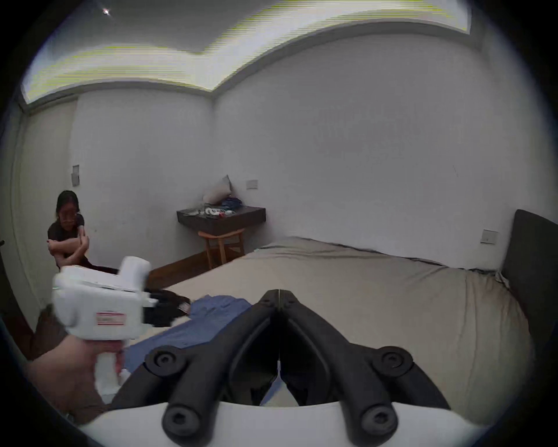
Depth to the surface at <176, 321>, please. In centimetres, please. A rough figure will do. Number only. 51
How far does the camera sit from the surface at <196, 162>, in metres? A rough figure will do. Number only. 1.86
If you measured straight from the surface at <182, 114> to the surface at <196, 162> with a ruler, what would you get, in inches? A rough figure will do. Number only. 27
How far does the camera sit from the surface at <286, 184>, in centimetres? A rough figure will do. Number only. 144
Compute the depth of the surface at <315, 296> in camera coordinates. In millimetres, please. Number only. 696
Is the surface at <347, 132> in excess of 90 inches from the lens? No
